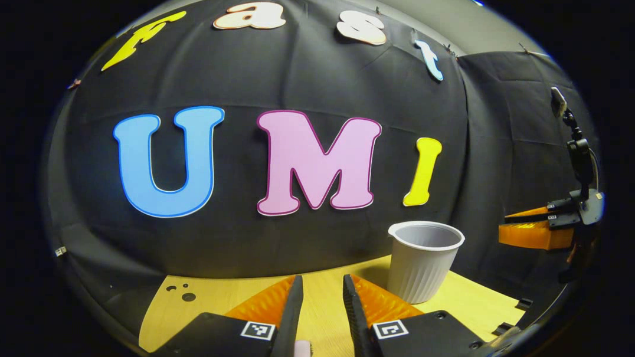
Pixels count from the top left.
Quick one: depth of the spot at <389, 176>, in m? 0.511m
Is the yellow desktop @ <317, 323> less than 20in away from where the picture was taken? yes
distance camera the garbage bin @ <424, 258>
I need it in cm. 31.2cm
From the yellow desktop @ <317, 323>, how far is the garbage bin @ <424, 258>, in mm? 301mm
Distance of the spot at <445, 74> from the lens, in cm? 52.4cm
